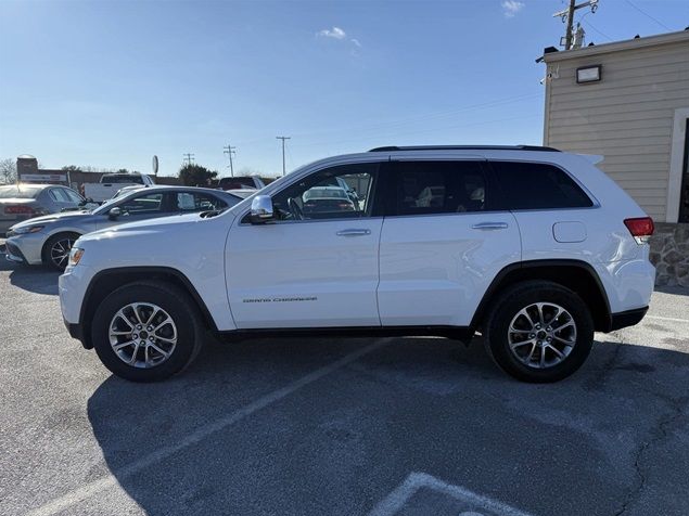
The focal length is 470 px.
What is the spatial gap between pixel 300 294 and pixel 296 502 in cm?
160

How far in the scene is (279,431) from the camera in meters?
3.15

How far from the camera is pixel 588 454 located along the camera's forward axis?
112 inches

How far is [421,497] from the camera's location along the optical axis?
249 centimetres

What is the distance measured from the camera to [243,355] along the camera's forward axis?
453cm

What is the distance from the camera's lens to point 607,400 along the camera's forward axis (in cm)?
355

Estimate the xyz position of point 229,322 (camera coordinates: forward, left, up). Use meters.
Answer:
(3.80, 0.93, -0.52)

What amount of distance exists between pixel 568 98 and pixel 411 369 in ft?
25.1

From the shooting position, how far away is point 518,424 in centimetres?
321

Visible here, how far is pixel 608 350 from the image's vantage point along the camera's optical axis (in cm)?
461

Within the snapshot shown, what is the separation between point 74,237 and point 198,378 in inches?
237

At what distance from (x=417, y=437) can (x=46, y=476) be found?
7.29 feet

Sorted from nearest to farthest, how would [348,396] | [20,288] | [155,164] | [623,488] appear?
[623,488]
[348,396]
[20,288]
[155,164]

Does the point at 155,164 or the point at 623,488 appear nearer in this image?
the point at 623,488

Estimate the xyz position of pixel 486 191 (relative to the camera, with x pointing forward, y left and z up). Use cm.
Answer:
(381, -115, 54)

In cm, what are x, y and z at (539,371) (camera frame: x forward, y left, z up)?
(378, -157, -91)

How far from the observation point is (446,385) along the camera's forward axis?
3823 mm

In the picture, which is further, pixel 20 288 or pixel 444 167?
pixel 20 288

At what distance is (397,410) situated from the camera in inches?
134

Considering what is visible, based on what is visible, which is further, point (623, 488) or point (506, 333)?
point (506, 333)

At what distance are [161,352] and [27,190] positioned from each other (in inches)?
397

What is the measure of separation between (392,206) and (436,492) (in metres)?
2.09

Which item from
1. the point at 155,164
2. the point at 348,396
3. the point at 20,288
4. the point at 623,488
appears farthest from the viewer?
the point at 155,164
